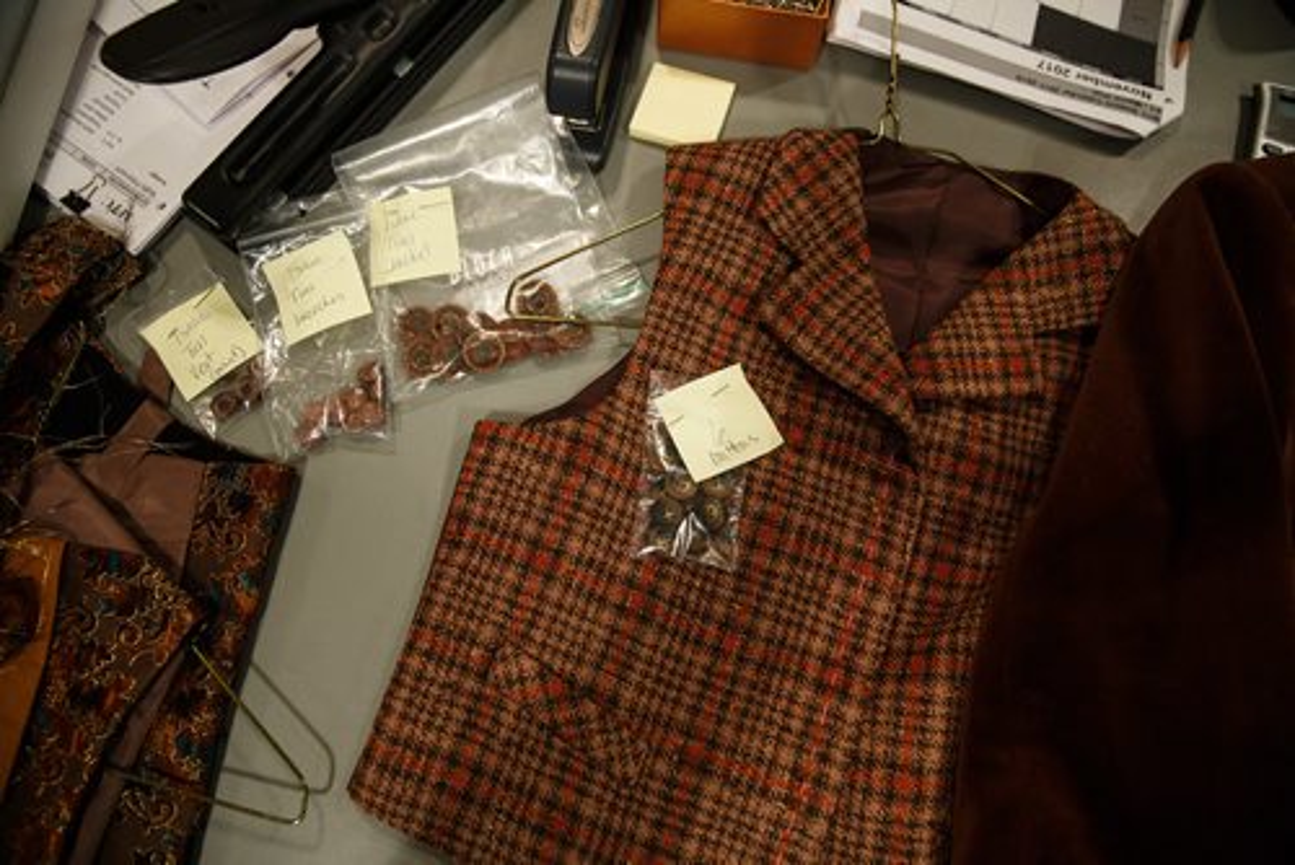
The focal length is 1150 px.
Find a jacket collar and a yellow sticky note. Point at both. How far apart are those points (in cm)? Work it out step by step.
Jacket collar: pixel (964, 335), depth: about 85.4 cm
Yellow sticky note: pixel (718, 423), depth: about 85.3 cm
Offset across the image: about 19.3 cm
Depth offset = 85.4 - 85.3 = 0.1 cm
Total distance = sqrt(offset across the image^2 + depth offset^2) = sqrt(19.3^2 + 0.1^2) = 19.3 cm
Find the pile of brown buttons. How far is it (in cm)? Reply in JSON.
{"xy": [485, 335], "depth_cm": 98.0}
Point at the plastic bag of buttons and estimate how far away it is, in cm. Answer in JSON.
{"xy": [485, 239], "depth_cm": 100.5}
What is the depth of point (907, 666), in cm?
83.4
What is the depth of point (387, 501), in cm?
97.5
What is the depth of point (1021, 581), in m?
0.774
